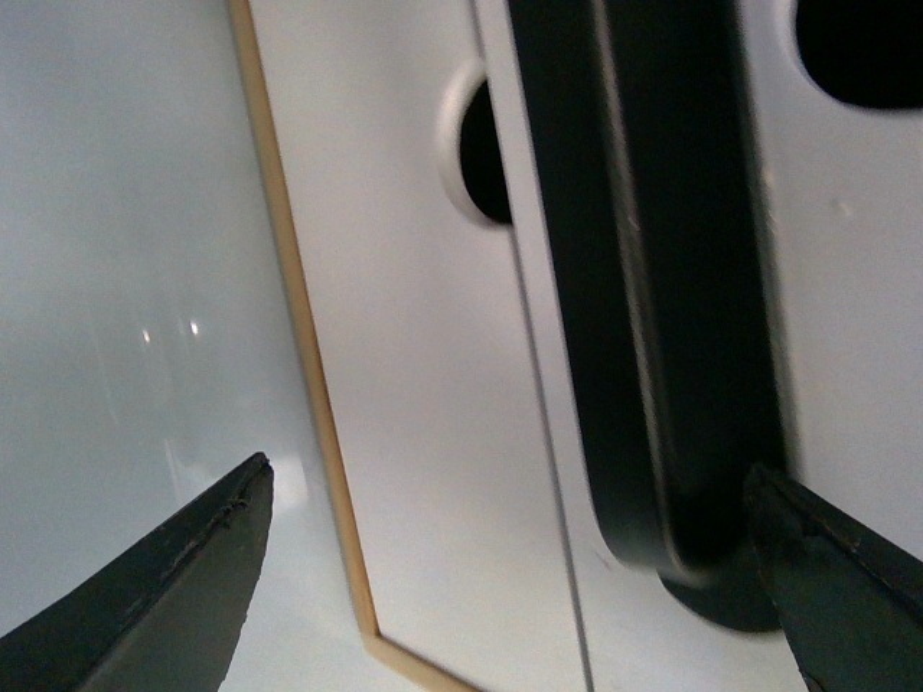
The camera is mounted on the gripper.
- Pulling the drawer at pixel [844, 232] to centre it in the picture: is the trailing edge its right or left side?
= right
- Someone sees this photo reflected in a mirror. Which half, right or left, should they look at to find the part of the drawer at pixel [844, 232]?
= left
